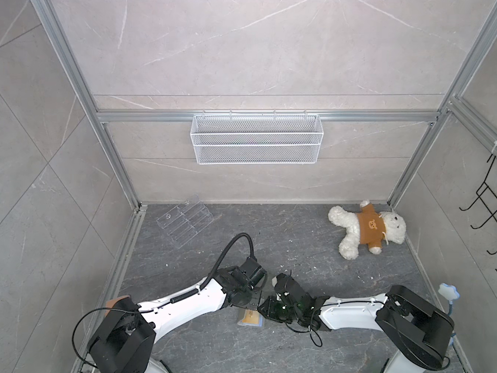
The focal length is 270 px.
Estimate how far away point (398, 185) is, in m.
1.188
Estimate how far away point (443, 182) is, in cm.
96.8
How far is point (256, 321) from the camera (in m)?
0.873
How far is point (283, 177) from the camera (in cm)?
116.8
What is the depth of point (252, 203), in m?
1.236
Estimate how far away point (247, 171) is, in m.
1.144
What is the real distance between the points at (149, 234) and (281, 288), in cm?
65.9
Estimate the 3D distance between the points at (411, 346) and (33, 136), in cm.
96.7
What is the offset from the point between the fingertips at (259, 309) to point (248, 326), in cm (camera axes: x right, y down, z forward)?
-3.9, 4.9, -1.7
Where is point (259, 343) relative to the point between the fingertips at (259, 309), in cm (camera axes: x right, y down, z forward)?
-0.4, 9.1, -4.8
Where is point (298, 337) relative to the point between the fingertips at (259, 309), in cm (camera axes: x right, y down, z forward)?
12.0, 7.7, -3.5
